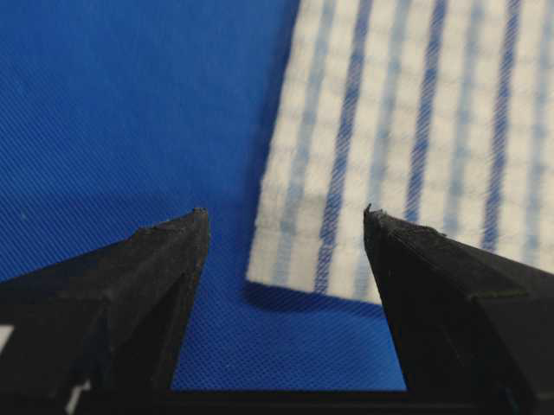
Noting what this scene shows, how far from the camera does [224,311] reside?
0.610 ft

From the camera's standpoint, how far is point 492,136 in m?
0.196

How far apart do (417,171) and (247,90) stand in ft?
0.219

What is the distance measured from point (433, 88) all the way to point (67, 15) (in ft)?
0.444

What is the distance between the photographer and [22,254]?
7.31 inches

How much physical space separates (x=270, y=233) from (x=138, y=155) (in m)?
0.054

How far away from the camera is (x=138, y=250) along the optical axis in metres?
0.111

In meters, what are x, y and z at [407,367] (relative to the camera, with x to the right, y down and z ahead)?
(0.034, 0.040, 0.133)

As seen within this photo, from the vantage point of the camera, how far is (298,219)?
18.5cm

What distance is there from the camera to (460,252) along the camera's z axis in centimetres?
11.1

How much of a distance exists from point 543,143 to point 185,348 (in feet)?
0.475

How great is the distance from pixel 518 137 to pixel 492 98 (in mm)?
16

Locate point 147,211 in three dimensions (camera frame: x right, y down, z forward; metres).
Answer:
(-0.041, 0.003, 0.189)

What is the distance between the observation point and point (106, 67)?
0.646 ft

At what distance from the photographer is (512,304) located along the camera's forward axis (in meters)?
0.084

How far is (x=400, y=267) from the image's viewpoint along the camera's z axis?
12.9cm

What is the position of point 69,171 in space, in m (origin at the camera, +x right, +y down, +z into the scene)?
(-0.068, -0.011, 0.190)

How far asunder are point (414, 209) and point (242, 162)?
62mm
